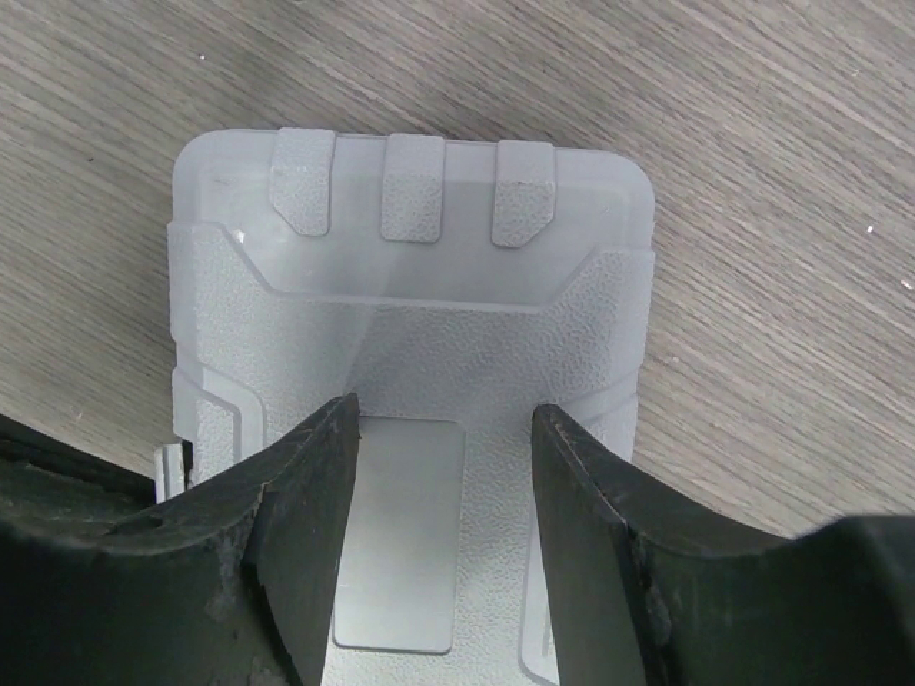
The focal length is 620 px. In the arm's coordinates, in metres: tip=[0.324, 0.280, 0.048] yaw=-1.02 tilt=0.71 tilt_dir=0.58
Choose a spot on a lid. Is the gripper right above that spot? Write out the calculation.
Lid: at (416, 300)
Going straight down, the gripper lands at: (439, 413)
Offset right in the image: about -0.005 m
Offset up in the image: about 0.028 m
Image right, in the arm's axes = (cos(yaw), sin(yaw)) = (cos(-1.02), sin(-1.02)) = (0.523, -0.852)
Image up, in the arm's axes = (-sin(yaw), cos(yaw)) = (0.852, 0.523)
Move = offset right * image right + offset up * image up = -0.005 * (0.523, -0.852) + 0.028 * (0.852, 0.523) = (0.021, 0.019) m
New position = tip + move = (0.324, 0.280) + (0.021, 0.019) = (0.345, 0.299) m
Distance to move = sqrt(0.021^2 + 0.019^2) = 0.028 m
Lined up (within 0.02 m)? 0.028 >= 0.02, so no
